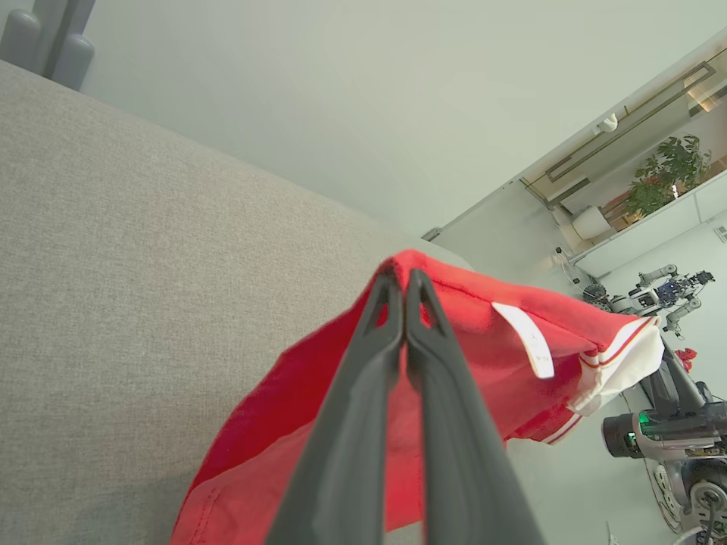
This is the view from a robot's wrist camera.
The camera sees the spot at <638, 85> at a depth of 77.1 cm.
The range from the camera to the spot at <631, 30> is 66.2 cm.
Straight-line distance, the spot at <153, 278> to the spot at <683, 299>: 377.4 cm.
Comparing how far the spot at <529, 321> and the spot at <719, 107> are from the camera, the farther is the spot at <719, 107>.
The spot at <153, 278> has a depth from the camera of 31.0 cm.
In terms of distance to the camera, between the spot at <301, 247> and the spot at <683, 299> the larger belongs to the spot at <683, 299>.
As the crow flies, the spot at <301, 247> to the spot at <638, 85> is 86.8 cm.
